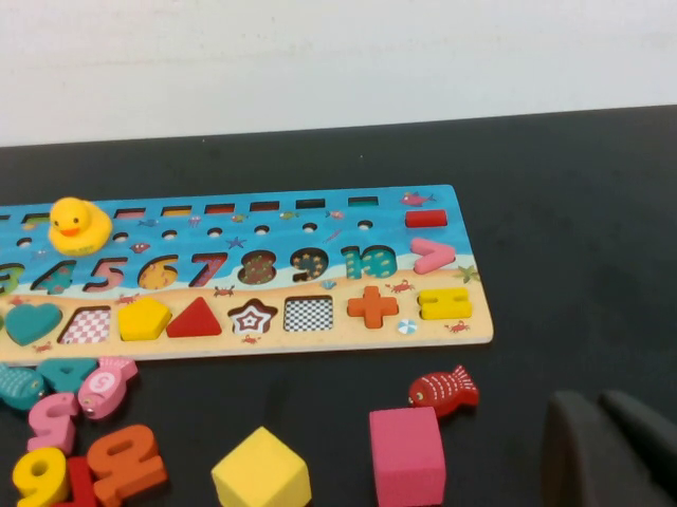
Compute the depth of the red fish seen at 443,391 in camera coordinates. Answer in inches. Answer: About 15.3 inches
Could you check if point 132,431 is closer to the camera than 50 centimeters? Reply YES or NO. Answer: YES
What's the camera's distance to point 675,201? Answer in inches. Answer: About 21.8 inches
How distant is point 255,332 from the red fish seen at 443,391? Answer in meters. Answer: About 0.139 meters
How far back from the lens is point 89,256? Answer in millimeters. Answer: About 514 millimeters
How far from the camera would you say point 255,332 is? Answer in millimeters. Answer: About 449 millimeters
